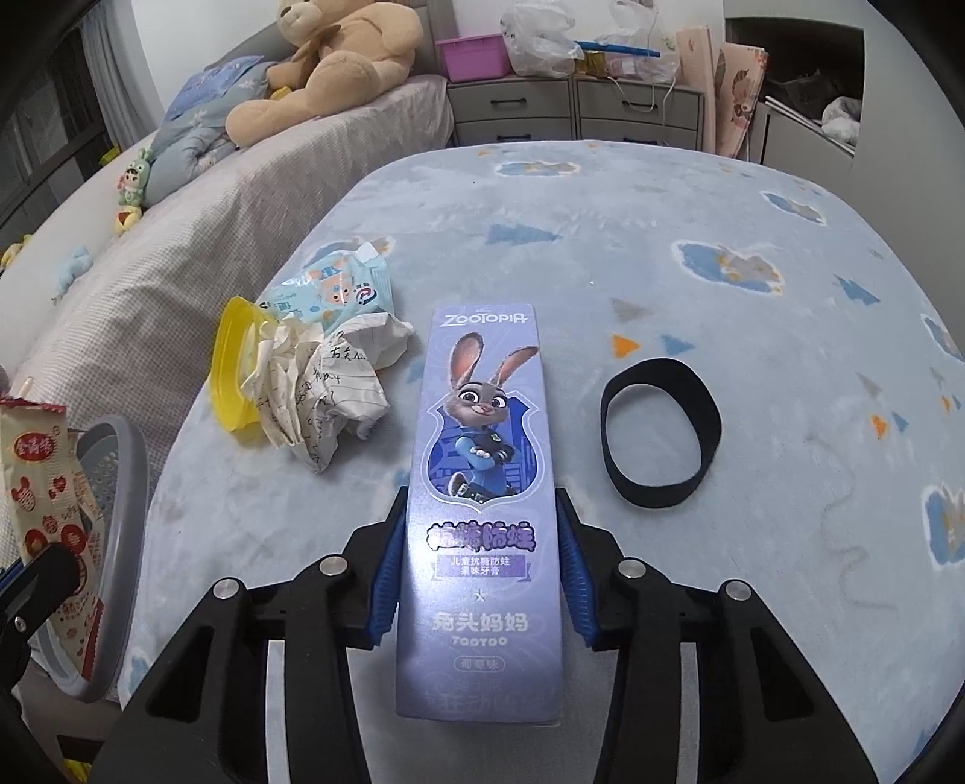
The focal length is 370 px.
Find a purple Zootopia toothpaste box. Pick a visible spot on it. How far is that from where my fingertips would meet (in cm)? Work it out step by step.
Where the fingertips would meet: at (486, 506), depth ≈ 12.9 cm
Purple Zootopia toothpaste box: at (480, 646), depth ≈ 8.2 cm
Ahead = object depth − fingertip depth = 8.2 − 12.9 = -4.7 cm
Right of the fingertips ≈ -0.2 cm
Down from the fingertips ≈ 2.7 cm
Total distance = √(ahead² + right² + down²) = √((-4.7)² + (-0.2)² + 2.7²) = 5.4 cm
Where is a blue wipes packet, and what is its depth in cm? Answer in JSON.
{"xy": [347, 284], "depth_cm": 19.7}
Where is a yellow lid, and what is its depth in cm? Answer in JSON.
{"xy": [236, 344], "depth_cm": 19.5}
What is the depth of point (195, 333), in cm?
40.7
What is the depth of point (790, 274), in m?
0.192
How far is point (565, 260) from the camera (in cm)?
22.2
